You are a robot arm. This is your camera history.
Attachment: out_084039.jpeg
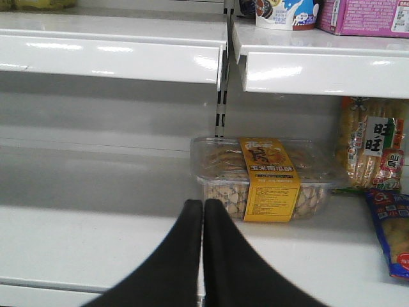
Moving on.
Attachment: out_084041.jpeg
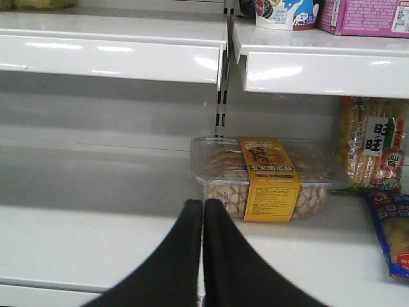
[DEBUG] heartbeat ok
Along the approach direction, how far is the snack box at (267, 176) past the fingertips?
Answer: Roughly 30.9 centimeters.
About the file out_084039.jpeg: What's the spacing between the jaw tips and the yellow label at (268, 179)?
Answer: About 34.8 centimeters straight-line.
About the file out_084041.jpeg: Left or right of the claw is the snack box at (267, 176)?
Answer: Pretty sure it's right.
